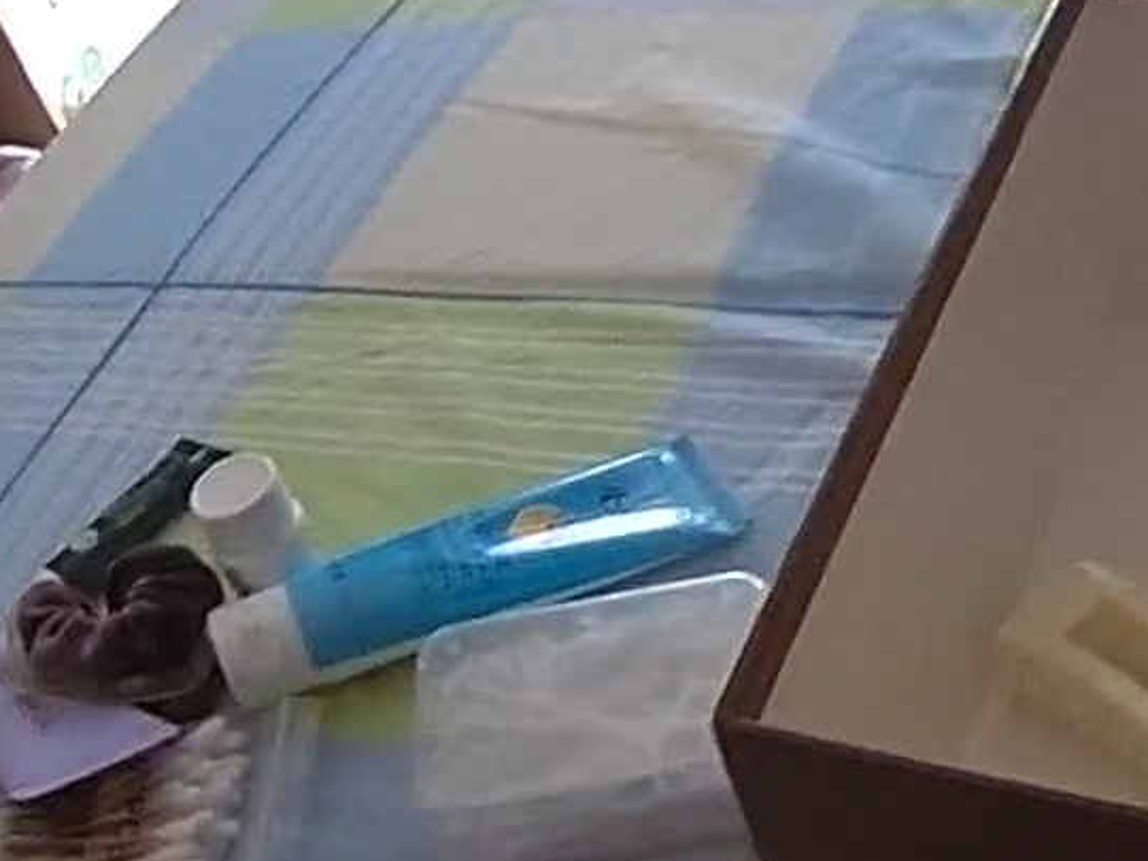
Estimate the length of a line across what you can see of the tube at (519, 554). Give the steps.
Real span ~ 13.7 cm
Edge pixels: (218, 657), (719, 486)
Apparent span = sqrt((719 - 218)**2 + (657 - 486)**2) = 529 px
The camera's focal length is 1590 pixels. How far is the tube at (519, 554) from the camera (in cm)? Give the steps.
Distance = focal length * real span / apparent span = 1590 * 13.7 / 529 = 41.2 cm
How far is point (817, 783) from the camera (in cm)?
22.4
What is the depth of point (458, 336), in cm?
48.8
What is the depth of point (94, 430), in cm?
49.3
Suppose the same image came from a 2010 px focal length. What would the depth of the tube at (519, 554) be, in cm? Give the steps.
Distance = focal length * real span / apparent span = 2010 * 13.7 / 529 = 52.1 cm
